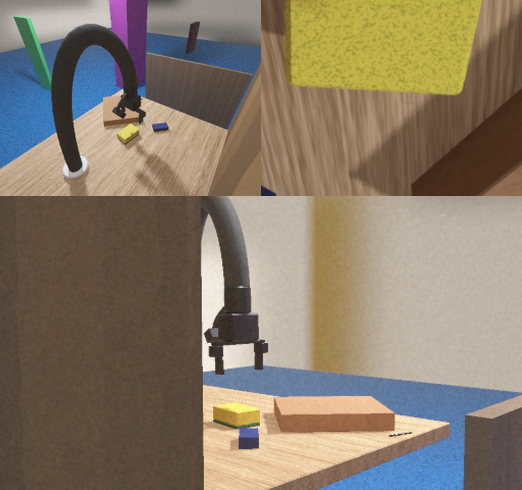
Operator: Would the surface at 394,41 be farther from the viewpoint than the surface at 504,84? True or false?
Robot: false
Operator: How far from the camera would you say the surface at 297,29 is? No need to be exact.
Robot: 14 centimeters
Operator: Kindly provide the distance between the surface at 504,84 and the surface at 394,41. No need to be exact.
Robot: 7 centimeters
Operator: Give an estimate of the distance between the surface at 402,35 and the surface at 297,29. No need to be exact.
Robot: 3 centimeters
